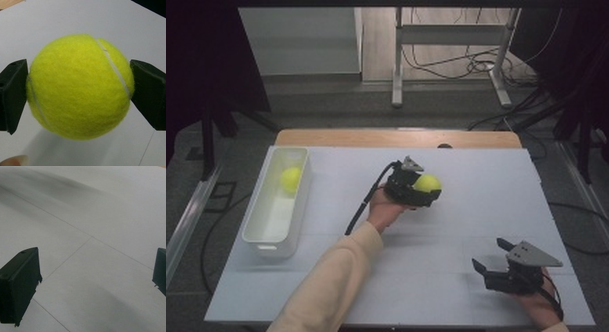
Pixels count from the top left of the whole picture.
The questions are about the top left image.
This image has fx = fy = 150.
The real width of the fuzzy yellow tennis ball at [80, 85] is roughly six centimetres.
